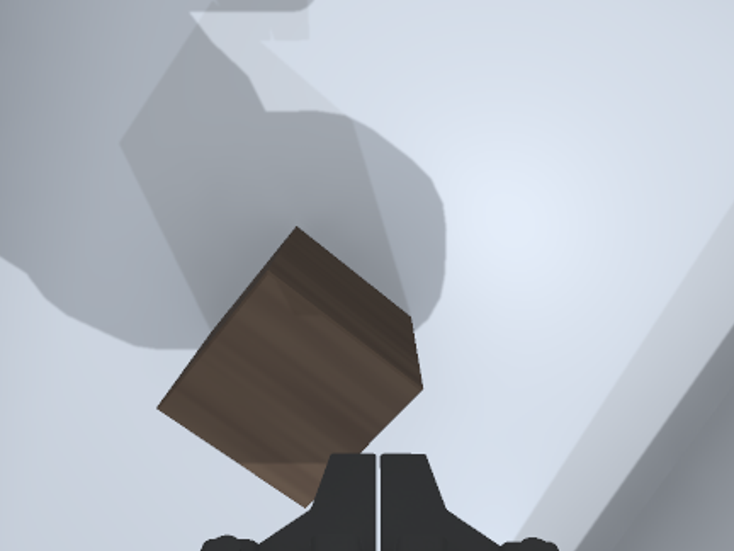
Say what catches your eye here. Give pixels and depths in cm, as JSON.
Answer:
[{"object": "cube", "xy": [299, 369], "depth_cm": 10.9}, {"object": "tray", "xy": [432, 165], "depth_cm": 13.6}]

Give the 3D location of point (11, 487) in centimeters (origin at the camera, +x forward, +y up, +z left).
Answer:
(17.0, -6.9, 11.6)

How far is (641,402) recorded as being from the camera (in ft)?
0.515

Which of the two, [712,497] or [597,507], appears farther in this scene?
[597,507]

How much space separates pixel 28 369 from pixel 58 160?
0.212 feet

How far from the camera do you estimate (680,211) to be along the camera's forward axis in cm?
13.9

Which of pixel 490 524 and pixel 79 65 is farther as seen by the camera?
pixel 490 524

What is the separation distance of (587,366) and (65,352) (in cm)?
15.3

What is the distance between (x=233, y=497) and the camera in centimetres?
17.0

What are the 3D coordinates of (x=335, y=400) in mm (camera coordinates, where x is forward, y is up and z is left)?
(111, -27, 7)

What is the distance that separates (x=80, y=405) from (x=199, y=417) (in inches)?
2.76

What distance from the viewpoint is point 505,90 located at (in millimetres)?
131

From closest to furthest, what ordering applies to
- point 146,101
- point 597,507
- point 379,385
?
point 379,385, point 146,101, point 597,507

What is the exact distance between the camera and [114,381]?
6.20 inches

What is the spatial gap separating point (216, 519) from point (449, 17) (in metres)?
0.165

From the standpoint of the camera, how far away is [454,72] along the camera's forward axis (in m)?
0.130

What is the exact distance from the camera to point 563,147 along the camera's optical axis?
0.442 feet

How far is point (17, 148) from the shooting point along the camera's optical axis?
0.448 feet
